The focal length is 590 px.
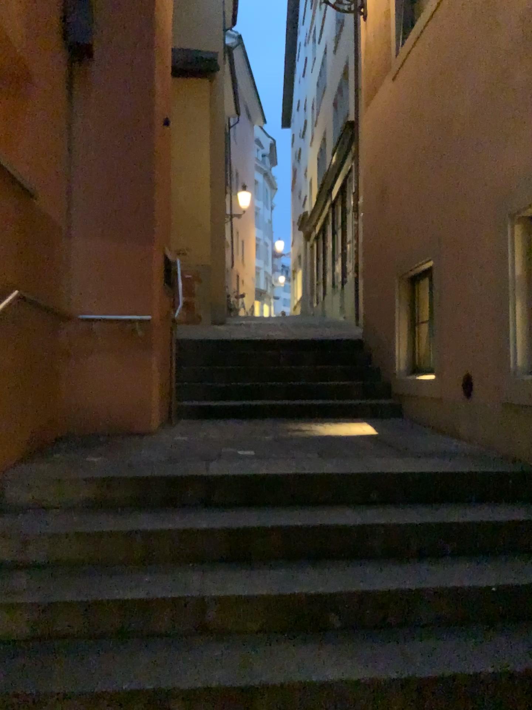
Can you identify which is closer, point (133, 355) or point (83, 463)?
point (83, 463)

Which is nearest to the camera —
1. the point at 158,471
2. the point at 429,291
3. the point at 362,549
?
the point at 362,549

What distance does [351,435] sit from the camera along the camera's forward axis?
4.05 meters

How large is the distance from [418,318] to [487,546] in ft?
8.11

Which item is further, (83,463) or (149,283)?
(149,283)

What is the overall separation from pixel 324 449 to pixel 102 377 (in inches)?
67.4

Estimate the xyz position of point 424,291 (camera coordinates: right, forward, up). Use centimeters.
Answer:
(126, 470, 44)

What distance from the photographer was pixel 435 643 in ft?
7.01

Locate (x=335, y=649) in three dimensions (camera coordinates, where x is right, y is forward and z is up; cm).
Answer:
(25, 210, -107)

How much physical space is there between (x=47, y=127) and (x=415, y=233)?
289 cm

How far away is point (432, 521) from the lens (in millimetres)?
2715

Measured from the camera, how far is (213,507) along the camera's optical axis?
111 inches

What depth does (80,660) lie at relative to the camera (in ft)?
6.57

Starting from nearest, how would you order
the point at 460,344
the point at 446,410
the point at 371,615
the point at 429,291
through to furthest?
the point at 371,615 < the point at 460,344 < the point at 446,410 < the point at 429,291

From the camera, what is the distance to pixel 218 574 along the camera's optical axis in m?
2.36

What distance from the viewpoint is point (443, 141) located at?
4.31 metres

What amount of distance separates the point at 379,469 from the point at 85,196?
2804mm

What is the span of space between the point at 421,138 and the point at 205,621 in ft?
13.1

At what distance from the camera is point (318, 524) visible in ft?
8.66

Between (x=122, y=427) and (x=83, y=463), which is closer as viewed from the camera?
(x=83, y=463)

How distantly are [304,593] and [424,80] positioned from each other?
13.4 ft

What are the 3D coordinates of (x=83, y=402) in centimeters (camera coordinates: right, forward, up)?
(-129, 419, -39)

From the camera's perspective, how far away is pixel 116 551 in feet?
8.28
